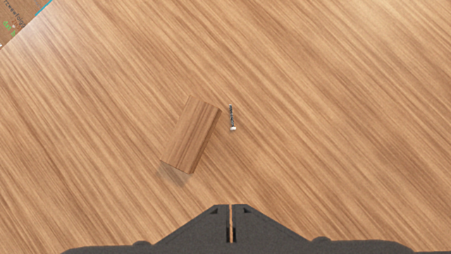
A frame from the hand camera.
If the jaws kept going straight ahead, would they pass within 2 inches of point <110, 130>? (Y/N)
N

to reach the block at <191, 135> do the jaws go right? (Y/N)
N

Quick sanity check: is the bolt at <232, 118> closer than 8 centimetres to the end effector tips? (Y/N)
N

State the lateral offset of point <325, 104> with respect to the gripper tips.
3.7 inches to the right

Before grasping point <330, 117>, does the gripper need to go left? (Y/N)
N

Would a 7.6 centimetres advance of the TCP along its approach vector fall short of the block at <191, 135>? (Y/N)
Y

